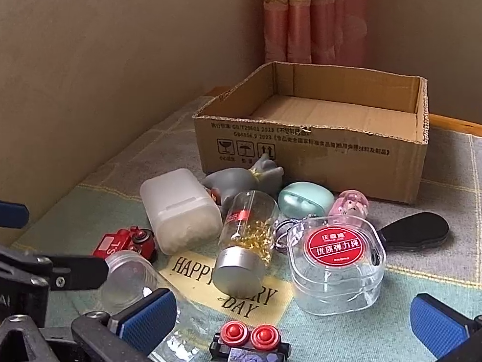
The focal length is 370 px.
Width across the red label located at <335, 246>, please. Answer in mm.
Looks like 47 mm.
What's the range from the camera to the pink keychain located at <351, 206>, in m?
0.340 m from the camera.
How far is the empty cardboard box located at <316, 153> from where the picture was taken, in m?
Its depth is about 0.372 m.
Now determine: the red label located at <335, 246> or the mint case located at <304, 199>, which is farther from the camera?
That's the mint case.
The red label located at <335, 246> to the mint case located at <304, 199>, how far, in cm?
Close to 9.0 cm.
